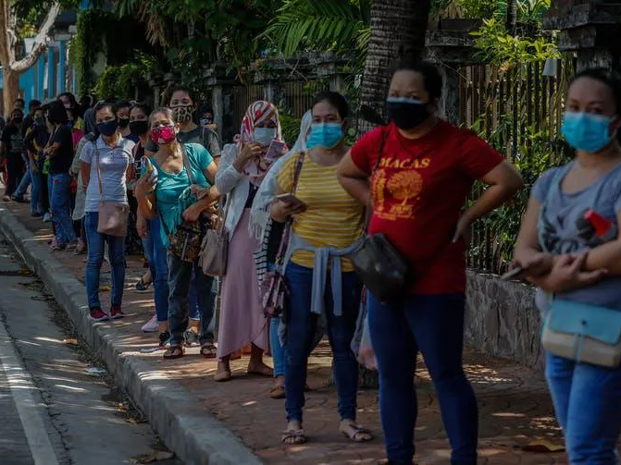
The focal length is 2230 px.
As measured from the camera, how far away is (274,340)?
1372 centimetres

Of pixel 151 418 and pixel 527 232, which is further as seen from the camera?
pixel 151 418

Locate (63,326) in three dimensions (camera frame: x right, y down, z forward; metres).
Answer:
(-2.33, 0.89, 21.06)

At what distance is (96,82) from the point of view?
1955 inches

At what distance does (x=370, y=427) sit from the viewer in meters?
12.2

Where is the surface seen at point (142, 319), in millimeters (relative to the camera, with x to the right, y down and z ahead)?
(-1476, 767, 19675)

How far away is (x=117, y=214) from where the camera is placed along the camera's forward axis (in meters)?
19.3

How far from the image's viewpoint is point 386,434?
9845mm

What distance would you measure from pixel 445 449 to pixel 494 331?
5.44 m

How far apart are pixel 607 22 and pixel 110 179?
7.23m

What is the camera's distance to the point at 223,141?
33275mm

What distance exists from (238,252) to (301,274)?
10.4 ft

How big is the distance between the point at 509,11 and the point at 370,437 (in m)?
10.5

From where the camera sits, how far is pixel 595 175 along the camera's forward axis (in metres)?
7.68

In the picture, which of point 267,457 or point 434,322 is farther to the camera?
point 267,457

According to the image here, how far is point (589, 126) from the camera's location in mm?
7557

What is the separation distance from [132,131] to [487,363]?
4858 mm

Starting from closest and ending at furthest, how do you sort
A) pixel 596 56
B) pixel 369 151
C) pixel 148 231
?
1. pixel 369 151
2. pixel 596 56
3. pixel 148 231

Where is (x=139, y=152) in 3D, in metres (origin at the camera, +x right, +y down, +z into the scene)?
(-1.49, -0.69, 19.44)

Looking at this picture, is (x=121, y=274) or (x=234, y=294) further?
(x=121, y=274)

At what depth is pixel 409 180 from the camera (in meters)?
9.32

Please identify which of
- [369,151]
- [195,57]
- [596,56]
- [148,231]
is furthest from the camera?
[195,57]

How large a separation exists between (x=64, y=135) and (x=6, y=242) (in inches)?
245
